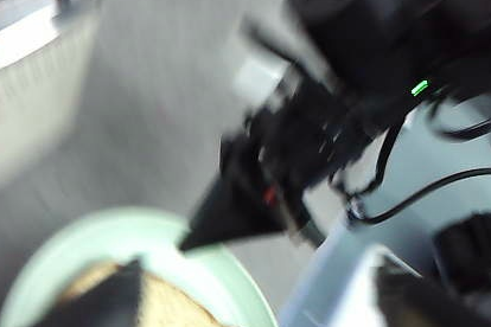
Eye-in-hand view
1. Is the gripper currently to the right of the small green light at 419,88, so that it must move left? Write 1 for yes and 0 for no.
0
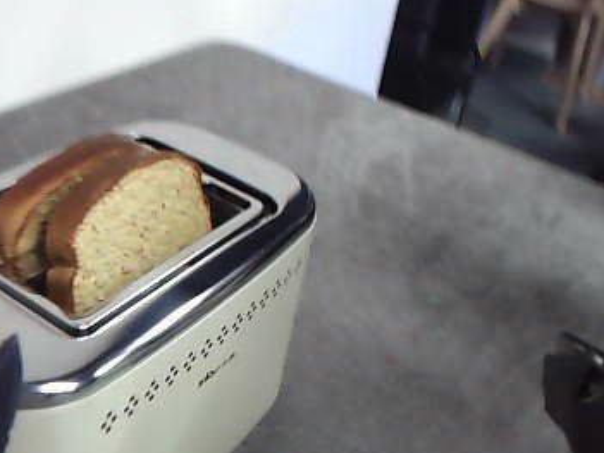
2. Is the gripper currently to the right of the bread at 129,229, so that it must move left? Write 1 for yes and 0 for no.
1
